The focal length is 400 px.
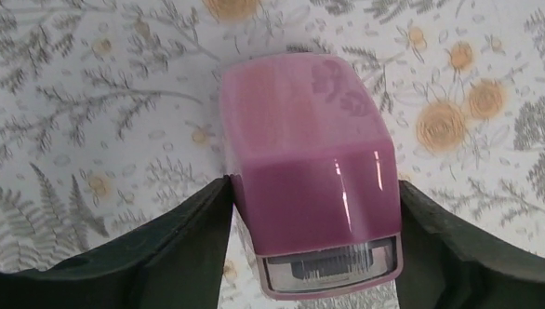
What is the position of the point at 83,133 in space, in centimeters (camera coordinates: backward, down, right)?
(-29.2, -1.5, -12.9)

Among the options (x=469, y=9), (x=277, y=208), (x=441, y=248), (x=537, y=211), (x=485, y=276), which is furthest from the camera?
(x=537, y=211)

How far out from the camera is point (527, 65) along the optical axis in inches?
11.16

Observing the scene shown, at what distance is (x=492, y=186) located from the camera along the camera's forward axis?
296 millimetres

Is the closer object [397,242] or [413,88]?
[397,242]

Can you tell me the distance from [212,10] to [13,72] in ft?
0.456

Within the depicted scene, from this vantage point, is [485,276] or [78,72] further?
[78,72]

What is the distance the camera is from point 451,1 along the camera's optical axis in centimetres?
27.8

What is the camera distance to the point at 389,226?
4.85 inches

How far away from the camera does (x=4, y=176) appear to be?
296 millimetres

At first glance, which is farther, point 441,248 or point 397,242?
point 397,242

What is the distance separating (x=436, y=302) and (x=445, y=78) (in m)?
0.239

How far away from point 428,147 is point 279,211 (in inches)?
8.10

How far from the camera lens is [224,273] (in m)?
0.122

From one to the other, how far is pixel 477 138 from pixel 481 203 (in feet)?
0.170

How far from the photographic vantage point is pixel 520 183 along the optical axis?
29.6 cm

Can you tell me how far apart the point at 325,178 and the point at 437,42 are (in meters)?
0.212

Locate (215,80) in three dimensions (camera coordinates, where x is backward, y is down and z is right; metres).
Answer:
(-0.287, -0.052, -0.039)

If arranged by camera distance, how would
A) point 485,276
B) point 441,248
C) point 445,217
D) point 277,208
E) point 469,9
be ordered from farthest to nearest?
point 469,9 > point 277,208 > point 445,217 > point 441,248 > point 485,276

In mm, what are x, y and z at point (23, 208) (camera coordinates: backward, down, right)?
(-299, 37, -171)

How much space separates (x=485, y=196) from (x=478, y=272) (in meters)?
0.268

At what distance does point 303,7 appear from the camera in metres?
0.280

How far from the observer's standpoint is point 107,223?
0.986 feet
